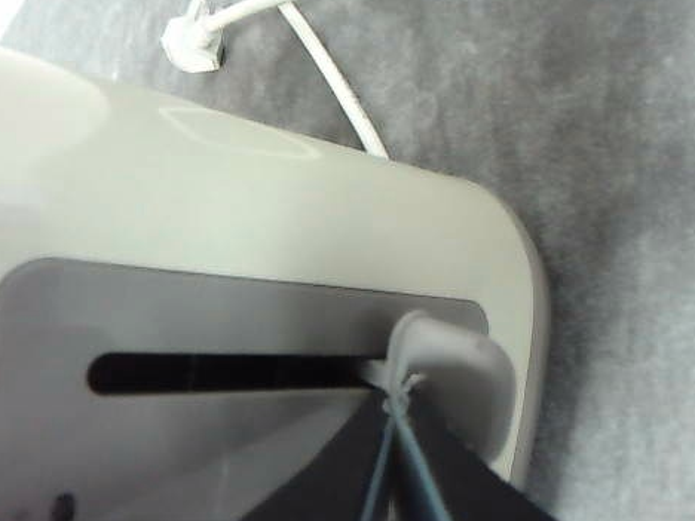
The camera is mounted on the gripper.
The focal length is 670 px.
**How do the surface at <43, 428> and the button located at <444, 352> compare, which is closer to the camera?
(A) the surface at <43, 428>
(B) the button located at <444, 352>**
(A) the surface at <43, 428>

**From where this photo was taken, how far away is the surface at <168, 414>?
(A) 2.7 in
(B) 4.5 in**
(B) 4.5 in

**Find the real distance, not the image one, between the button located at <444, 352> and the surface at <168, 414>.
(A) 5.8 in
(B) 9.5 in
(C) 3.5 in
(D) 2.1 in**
(D) 2.1 in

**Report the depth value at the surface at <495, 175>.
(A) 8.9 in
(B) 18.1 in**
(A) 8.9 in

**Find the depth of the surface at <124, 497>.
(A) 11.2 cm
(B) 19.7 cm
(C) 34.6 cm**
(A) 11.2 cm

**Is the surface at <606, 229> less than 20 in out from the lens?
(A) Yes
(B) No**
(A) Yes

